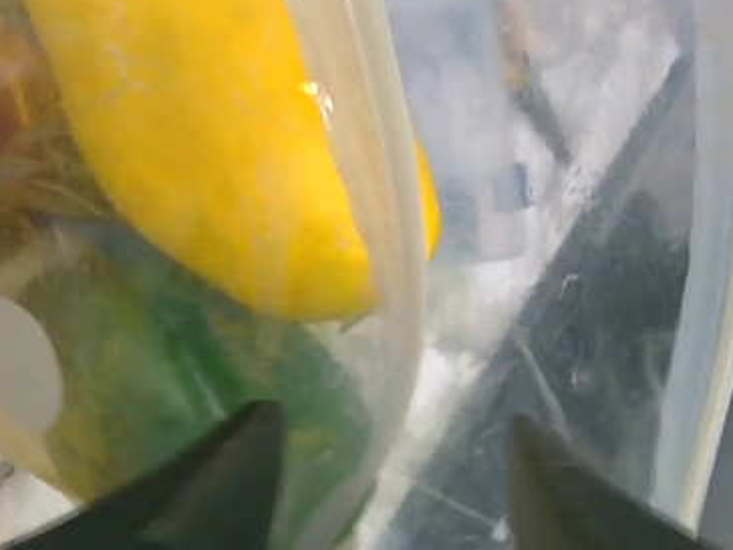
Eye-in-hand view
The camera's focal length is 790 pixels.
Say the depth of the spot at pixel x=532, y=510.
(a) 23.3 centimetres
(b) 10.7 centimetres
b
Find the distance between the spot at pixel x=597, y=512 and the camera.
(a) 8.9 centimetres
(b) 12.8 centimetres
a
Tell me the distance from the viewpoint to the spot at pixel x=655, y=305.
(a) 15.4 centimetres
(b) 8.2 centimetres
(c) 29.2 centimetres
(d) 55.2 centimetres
d
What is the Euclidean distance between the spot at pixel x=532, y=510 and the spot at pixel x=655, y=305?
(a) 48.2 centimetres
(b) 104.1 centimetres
a
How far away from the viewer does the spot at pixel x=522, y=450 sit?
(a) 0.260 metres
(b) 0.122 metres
b
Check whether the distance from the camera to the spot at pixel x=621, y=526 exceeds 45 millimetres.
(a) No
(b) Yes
b
